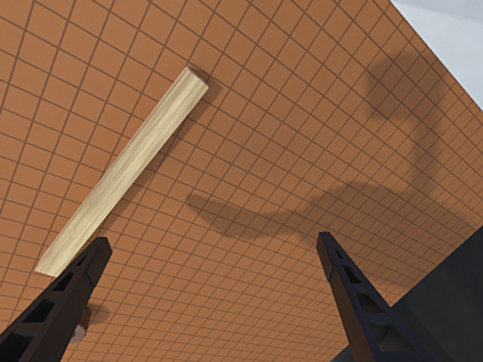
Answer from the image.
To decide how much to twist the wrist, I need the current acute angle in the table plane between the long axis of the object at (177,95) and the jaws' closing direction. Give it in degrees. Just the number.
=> 47
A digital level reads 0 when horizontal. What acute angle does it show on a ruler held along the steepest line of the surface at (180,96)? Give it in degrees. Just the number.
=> 0
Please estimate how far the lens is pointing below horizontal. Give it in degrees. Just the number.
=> 57
